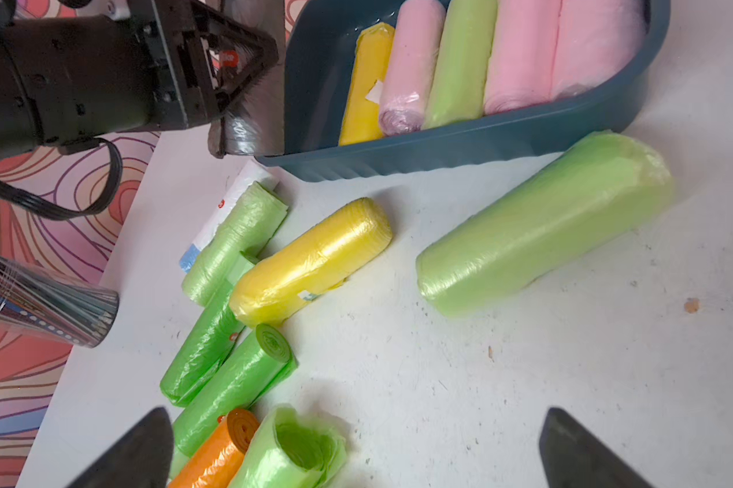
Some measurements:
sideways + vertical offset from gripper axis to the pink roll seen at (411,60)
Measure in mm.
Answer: right by 48 mm; up by 42 mm
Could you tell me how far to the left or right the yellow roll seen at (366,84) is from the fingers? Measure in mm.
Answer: right by 8 mm
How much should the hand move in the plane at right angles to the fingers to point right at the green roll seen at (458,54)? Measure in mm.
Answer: right by 84 mm; up by 51 mm
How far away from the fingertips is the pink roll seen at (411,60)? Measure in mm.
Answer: about 317 mm
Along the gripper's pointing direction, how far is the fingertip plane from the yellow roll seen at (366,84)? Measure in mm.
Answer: about 337 mm
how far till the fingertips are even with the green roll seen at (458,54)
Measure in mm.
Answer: about 284 mm
